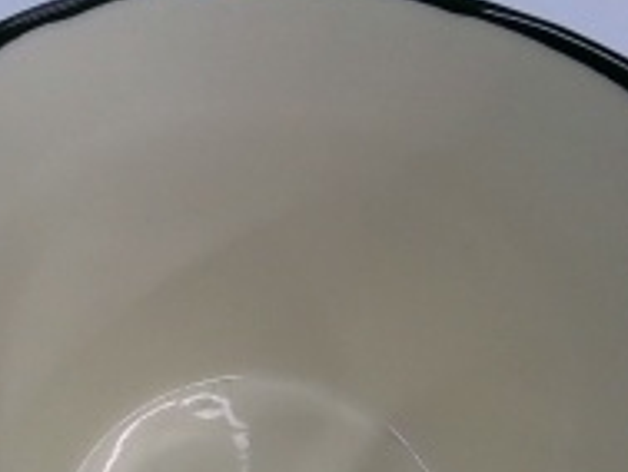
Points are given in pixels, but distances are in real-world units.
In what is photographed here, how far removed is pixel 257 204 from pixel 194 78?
0.023m

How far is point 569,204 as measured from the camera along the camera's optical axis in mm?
99

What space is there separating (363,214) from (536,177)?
0.086ft

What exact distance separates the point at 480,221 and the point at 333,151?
0.023 meters

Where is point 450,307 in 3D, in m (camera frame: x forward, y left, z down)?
(0.113, -0.020, 0.011)

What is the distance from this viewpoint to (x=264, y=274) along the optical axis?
122 millimetres

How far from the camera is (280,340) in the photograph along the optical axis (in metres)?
0.128

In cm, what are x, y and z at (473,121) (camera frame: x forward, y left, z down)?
(10.4, -2.2, -1.6)

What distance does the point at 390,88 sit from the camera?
0.106m

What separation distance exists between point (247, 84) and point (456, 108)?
0.098 feet

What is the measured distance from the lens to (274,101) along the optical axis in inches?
4.19

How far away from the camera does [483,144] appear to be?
0.341 feet

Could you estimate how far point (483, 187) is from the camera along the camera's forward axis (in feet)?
0.345

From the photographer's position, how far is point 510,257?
0.105 m

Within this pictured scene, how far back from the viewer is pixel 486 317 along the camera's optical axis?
0.109 m

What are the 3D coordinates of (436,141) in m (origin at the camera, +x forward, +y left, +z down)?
(0.106, -0.017, -0.014)
